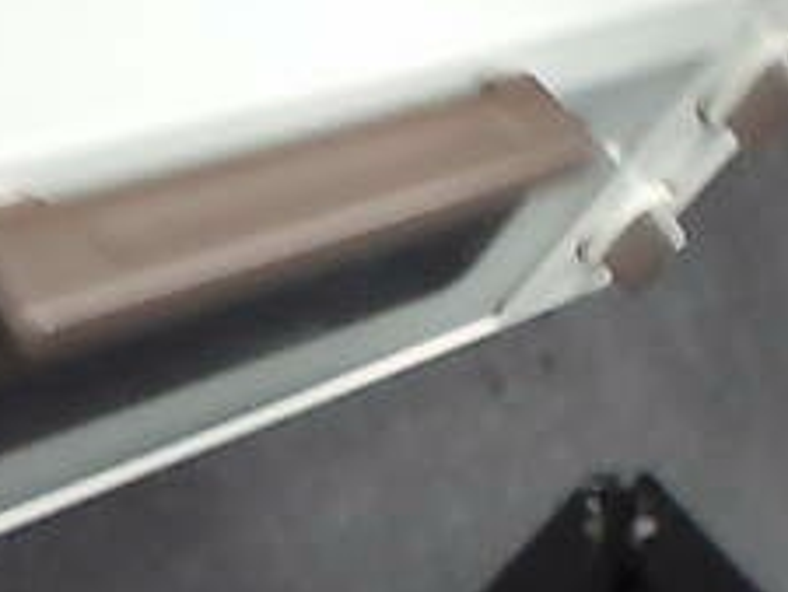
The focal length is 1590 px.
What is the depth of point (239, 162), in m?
0.294
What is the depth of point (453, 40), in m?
0.328
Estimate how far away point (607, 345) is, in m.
0.575
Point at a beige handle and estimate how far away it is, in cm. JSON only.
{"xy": [75, 274], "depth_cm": 26.0}
